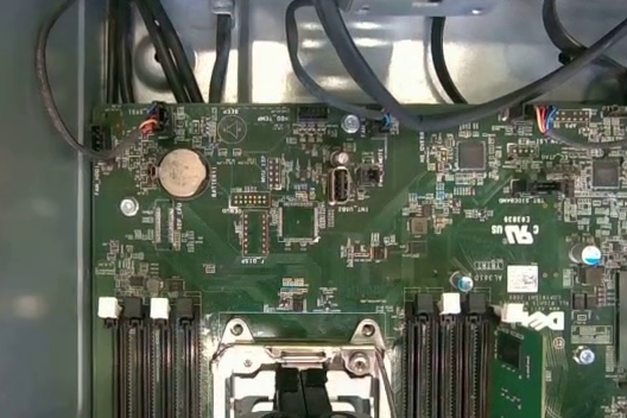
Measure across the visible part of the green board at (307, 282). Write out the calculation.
Actual size ≈ 22.4 cm
Edges: (92, 277), (615, 291)
Size in pixels = √((615 − 92)² + (291 − 277)²) = 523 px
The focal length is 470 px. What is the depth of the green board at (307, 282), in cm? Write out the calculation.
Depth = focal length × actual size / size in pixels = 470 × 22.4 / 523 = 20.1 cm
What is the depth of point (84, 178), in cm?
19.8
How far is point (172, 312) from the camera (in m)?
0.19
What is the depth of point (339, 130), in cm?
20.1
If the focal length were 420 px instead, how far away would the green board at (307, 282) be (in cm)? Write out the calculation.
Depth = focal length × actual size / size in pixels = 420 × 22.4 / 523 = 18.0 cm
